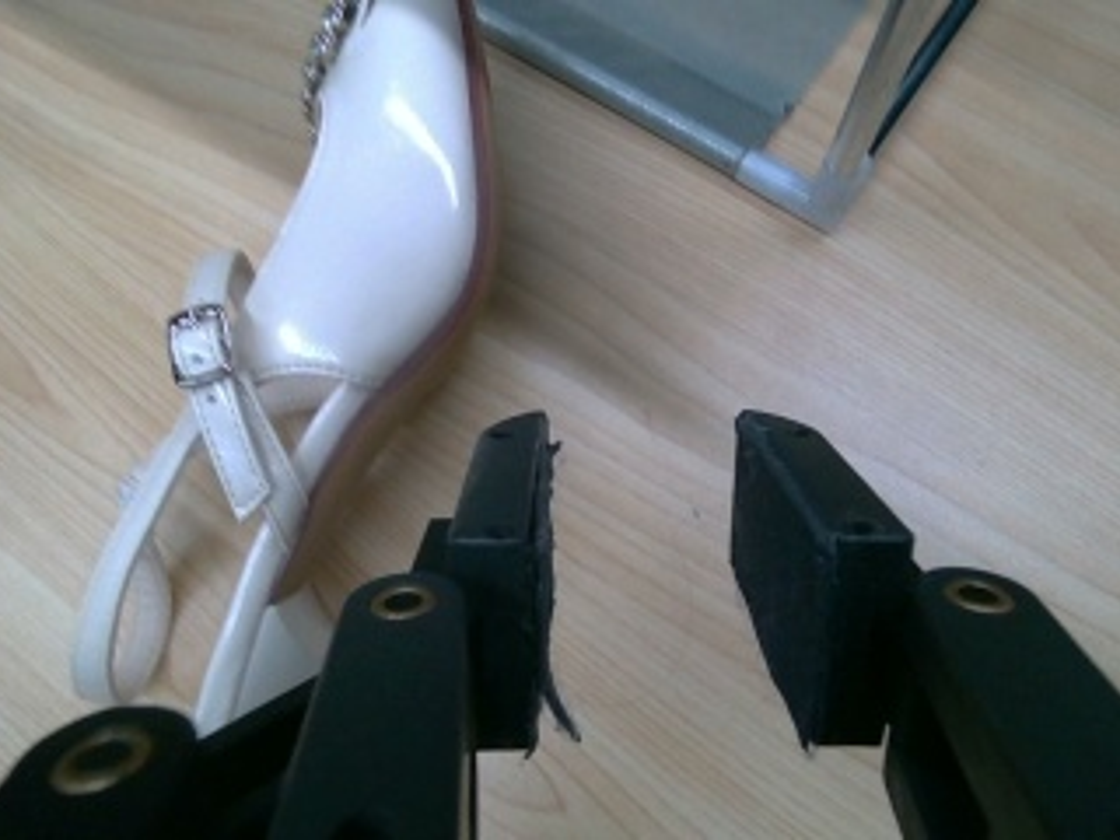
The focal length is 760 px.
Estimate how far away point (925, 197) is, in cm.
24.9
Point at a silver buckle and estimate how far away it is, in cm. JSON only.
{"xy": [197, 323], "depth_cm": 15.6}
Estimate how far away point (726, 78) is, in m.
0.26
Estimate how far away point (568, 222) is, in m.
0.25
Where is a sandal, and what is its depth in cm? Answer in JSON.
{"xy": [355, 306], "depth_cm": 17.0}
